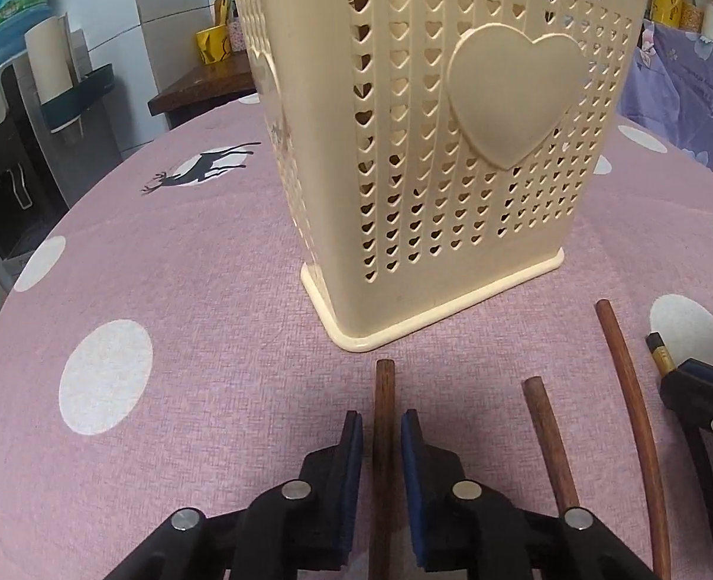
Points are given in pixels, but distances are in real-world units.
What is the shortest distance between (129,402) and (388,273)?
131 millimetres

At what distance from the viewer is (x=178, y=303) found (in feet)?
0.584

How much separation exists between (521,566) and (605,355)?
12.3 cm

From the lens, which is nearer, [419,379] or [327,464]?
[327,464]

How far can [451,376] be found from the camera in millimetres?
137

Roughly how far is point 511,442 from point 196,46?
108.4cm

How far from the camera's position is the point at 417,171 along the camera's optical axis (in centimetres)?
9.8

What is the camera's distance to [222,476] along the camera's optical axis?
116 millimetres

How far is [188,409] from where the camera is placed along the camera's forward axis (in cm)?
13.6

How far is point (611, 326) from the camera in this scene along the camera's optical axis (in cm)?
14.1

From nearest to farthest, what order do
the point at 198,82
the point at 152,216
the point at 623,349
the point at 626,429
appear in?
the point at 626,429
the point at 623,349
the point at 152,216
the point at 198,82

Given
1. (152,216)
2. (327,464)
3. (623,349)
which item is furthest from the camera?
(152,216)

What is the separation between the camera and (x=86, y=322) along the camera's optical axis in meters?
0.178

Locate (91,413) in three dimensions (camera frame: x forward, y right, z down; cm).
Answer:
(13.7, -13.3, 5.6)

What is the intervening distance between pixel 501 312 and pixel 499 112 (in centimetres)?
9.4

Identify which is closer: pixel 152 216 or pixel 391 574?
pixel 391 574

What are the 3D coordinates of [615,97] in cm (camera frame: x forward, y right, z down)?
(10.1, 9.8, -8.0)

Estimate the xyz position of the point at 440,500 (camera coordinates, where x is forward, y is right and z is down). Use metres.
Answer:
(0.073, 0.019, 0.049)

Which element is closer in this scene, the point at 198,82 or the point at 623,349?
the point at 623,349

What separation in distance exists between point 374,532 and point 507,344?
93 mm

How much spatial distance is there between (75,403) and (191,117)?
28.21 inches

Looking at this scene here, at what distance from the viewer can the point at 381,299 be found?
134 millimetres

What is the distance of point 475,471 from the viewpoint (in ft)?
0.360
